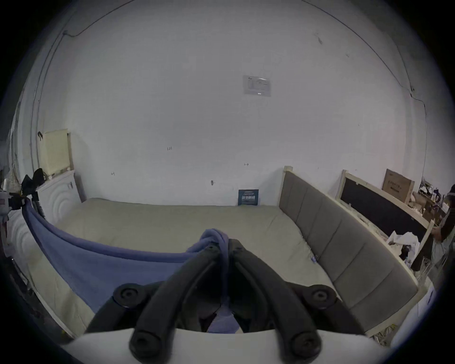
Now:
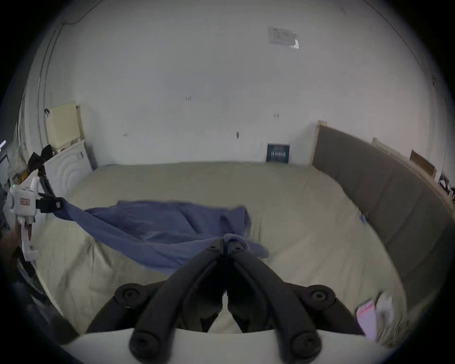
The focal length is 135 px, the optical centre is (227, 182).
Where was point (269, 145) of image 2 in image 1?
[240, 190]
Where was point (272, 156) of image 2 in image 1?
[243, 200]
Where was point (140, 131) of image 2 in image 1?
[126, 172]
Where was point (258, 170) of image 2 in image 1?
[230, 213]
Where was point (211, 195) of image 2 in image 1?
[189, 240]
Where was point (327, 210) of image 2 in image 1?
[281, 252]
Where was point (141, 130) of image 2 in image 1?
[127, 171]
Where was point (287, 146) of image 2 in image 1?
[256, 190]
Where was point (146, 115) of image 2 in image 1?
[132, 158]
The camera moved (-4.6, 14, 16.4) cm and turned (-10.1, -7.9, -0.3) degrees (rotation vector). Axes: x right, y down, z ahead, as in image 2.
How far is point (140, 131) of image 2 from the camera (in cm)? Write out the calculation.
Match in image 1: (126, 172)
Lens distortion: too large to triangulate
Depth by eye ≈ 90.0 cm
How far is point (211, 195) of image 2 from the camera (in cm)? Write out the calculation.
Match in image 1: (189, 240)
Lens distortion: too large to triangulate
Depth by eye ≈ 58.8 cm
